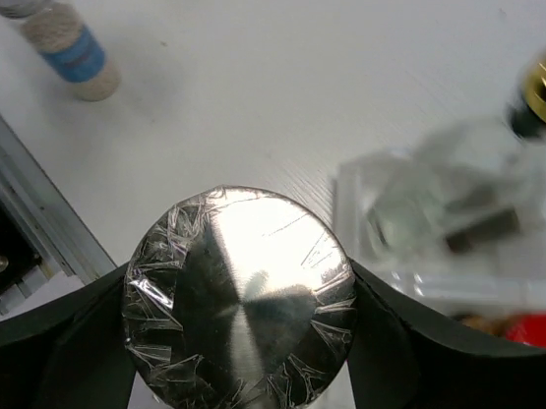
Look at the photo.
Query: Give the depth of point <127, 199> relative to the camera. [centimetres] Return JSON.
Result: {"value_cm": 42.5}
Query: Estimate the depth separation of point <300, 61> relative to point <207, 378>. [centimetres] Return JSON.
Result: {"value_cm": 36.5}
Query: Figure out whether point <519, 294> or point <320, 76> is nearer the camera. Return JSON.
Result: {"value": "point <519, 294>"}
